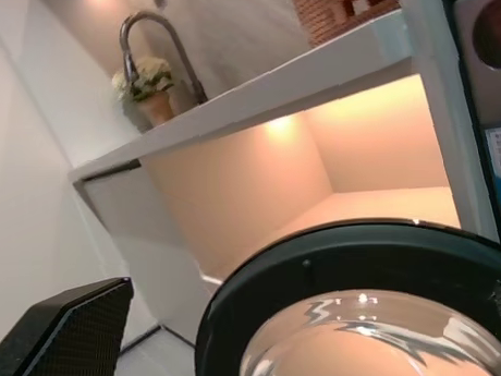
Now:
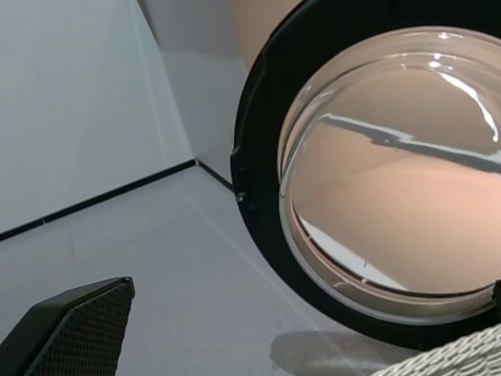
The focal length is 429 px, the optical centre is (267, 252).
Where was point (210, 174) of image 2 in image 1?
[177, 338]
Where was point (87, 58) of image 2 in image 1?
[42, 256]
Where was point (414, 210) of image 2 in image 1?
out of view
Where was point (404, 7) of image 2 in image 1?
[320, 281]
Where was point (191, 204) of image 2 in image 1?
out of view
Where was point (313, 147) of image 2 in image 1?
out of view
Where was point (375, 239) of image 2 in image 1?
out of view
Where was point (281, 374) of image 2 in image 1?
out of view
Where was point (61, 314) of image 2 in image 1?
on the gripper
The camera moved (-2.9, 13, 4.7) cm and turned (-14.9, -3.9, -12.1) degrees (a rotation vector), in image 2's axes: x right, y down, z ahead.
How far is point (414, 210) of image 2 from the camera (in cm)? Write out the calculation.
Same point in image 1: out of view, so can't triangulate
Estimated depth ≈ 39.0 cm
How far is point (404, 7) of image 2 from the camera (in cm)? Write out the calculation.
Same point in image 1: (320, 281)
Lens distortion: small
With the camera's turn undone = (320, 281) rotated by (14.9, 3.9, 12.1) degrees = (355, 183)
Shift in y = 183 − 7 = 176 px
Pixels from centre = 183 − 252 = -69 px
Depth = (focal length × move down − pixels from centre × move ahead) / shift = (429 × 13 − (-69) × 4.7) / 176 = (5577 − (-324.3)) / 176 = 5901.3 / 176 = 33.5 cm
